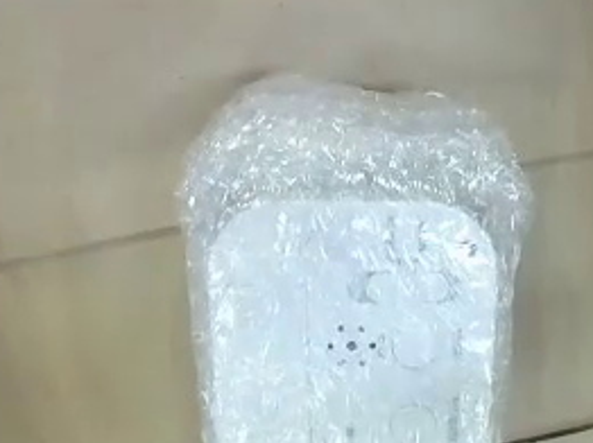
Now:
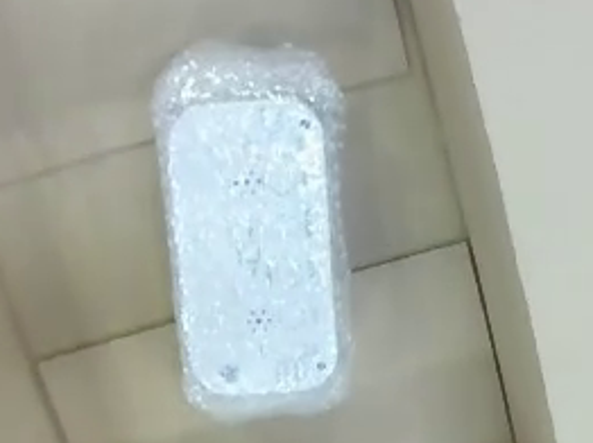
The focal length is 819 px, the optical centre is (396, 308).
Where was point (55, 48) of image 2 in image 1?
[19, 64]
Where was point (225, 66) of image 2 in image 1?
[321, 128]
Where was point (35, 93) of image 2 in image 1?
out of view
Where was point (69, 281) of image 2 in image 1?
[39, 437]
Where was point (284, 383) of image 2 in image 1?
out of view
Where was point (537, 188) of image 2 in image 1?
out of view
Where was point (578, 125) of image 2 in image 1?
out of view
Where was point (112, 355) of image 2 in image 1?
out of view
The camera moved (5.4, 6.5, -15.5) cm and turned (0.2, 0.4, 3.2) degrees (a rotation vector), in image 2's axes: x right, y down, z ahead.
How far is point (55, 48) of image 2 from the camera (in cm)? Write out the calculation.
Same point in image 1: (19, 64)
Lens distortion: too large to triangulate
Depth by eye: about 37.5 cm
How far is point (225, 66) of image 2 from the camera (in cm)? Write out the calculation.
Same point in image 1: (321, 128)
Lens distortion: too large to triangulate
Depth by eye: about 34.3 cm
